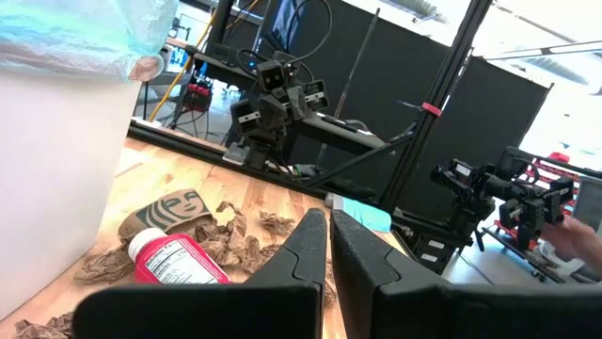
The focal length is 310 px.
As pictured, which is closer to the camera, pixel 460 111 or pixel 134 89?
pixel 134 89

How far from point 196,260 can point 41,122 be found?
160mm

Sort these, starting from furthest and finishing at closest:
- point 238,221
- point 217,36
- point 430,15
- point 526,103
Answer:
point 430,15 → point 526,103 → point 217,36 → point 238,221

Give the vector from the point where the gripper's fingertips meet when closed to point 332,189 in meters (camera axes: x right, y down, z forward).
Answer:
(0.071, 0.027, 0.742)

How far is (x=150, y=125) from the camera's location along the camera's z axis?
813 millimetres

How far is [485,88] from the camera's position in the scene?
2645 mm

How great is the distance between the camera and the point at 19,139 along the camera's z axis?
0.188 metres

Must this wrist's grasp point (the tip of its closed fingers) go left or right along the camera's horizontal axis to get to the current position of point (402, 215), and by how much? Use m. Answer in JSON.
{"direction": "right", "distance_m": 0.268}

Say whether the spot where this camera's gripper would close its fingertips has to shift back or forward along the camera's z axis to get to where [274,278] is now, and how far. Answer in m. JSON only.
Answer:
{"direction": "back", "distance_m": 0.049}

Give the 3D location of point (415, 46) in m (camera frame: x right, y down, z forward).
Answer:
(0.900, -1.016, 2.437)

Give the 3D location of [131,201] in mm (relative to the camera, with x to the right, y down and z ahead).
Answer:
(-258, 42, 453)

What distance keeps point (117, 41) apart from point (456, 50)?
2.558 feet

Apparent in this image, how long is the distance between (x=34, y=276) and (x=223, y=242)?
0.183 m

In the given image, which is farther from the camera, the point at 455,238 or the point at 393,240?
the point at 455,238

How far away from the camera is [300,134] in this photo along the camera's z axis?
1.112 metres

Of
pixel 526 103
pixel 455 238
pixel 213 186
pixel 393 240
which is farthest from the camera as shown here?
pixel 526 103

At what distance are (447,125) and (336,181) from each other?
219.5 cm

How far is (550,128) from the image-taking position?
4.350 m

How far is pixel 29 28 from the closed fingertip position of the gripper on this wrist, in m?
0.186

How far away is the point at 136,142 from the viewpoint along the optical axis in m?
0.674

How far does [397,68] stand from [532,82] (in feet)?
4.051

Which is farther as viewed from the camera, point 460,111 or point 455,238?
point 460,111

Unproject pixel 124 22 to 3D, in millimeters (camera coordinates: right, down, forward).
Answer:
(-128, -108, 217)

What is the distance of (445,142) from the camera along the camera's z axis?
269.8cm

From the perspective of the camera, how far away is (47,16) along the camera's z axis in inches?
6.53

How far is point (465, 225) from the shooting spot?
2.850 feet

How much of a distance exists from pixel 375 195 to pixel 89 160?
767 mm
